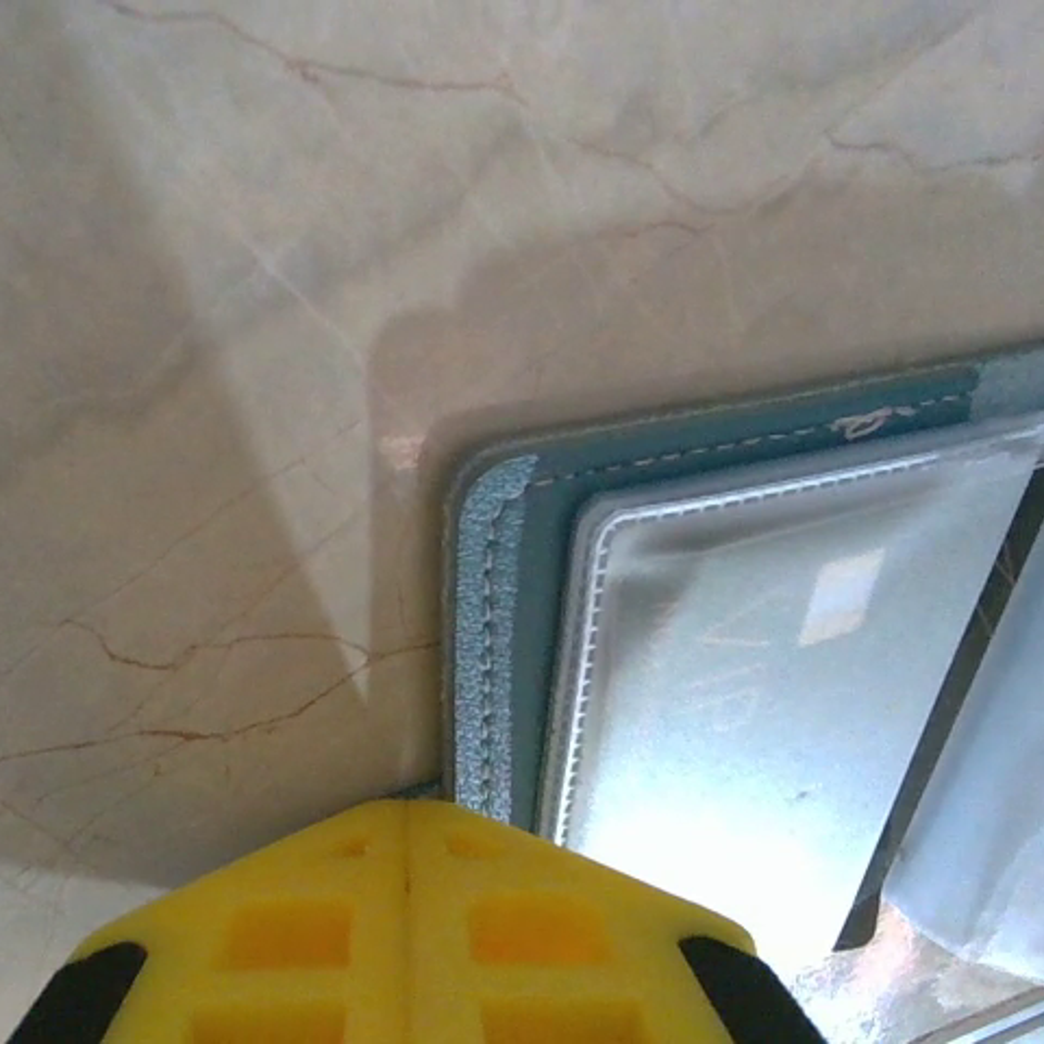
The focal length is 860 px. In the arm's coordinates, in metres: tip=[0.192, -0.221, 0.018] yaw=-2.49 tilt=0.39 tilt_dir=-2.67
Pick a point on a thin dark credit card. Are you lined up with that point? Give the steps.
Thin dark credit card: pixel (953, 701)
Going straight down, the gripper lands at: (394, 821)
Gap right in the picture ≈ 0.076 m
Gap up in the picture ≈ 0.000 m
Picture right, in the arm's axes = (cos(yaw), sin(yaw)) = (cos(-2.49), sin(-2.49)) = (-0.795, -0.606)
Picture up, in the arm's axes = (-sin(yaw), cos(yaw)) = (0.606, -0.795)
Move = gap right · picture right + gap up · picture up = 0.076 · (-0.795, -0.606) + 0.000 · (0.606, -0.795) = (-0.060, -0.046) m
Goal = tip + move = (0.192, -0.221) + (-0.060, -0.046) = (0.132, -0.267) m
Length of the move = √((-0.060)² + (-0.046)²) = 0.076 m
Lined up (within 0.02 m)? 0.076 ≥ 0.02, so no
